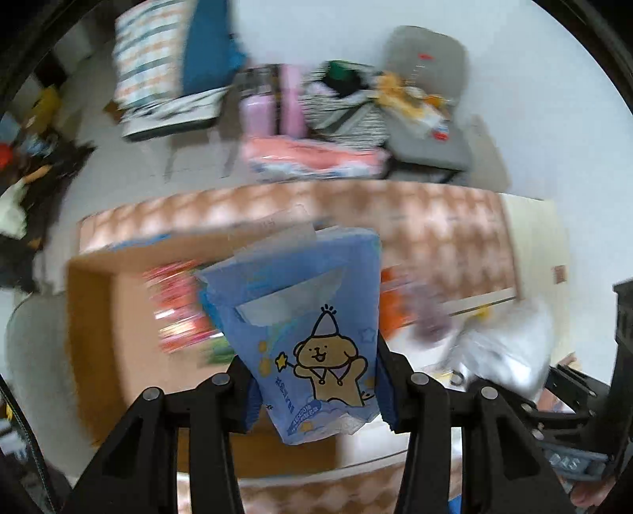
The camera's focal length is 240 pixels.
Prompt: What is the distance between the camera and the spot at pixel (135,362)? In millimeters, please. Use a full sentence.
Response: The picture puts the spot at pixel (135,362) at a depth of 270 millimetres.

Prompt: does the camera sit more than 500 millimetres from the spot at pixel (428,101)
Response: yes

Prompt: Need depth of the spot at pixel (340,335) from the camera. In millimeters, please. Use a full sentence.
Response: Looking through the camera, the spot at pixel (340,335) is about 87 millimetres away.

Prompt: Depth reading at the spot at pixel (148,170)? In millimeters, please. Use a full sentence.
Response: In camera coordinates, the spot at pixel (148,170) has a depth of 1033 millimetres.

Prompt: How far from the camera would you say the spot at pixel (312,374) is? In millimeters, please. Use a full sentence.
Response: The spot at pixel (312,374) has a depth from the camera of 90 millimetres.

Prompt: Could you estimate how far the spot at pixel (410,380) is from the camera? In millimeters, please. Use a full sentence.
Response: In camera coordinates, the spot at pixel (410,380) has a depth of 77 millimetres.

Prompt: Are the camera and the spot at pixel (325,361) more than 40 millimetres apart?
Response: yes

